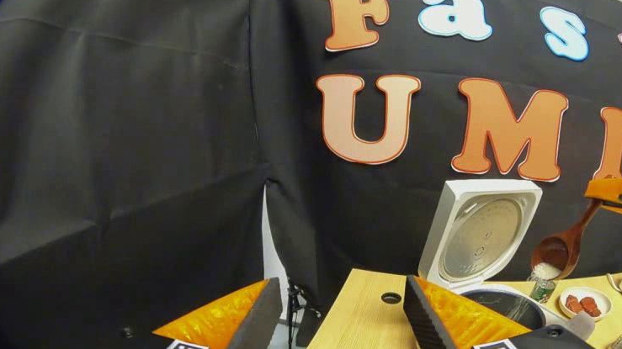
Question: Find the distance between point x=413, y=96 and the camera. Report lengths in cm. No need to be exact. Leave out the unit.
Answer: 68

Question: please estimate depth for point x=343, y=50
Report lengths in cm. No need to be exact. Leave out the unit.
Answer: 76

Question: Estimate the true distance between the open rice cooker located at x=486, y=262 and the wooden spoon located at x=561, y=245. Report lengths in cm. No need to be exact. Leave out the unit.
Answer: 18

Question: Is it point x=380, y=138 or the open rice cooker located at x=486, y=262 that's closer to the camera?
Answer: open rice cooker located at x=486, y=262

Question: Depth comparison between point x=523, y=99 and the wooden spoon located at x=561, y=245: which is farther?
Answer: point x=523, y=99

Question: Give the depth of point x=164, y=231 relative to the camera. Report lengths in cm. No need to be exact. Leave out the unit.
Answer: 52

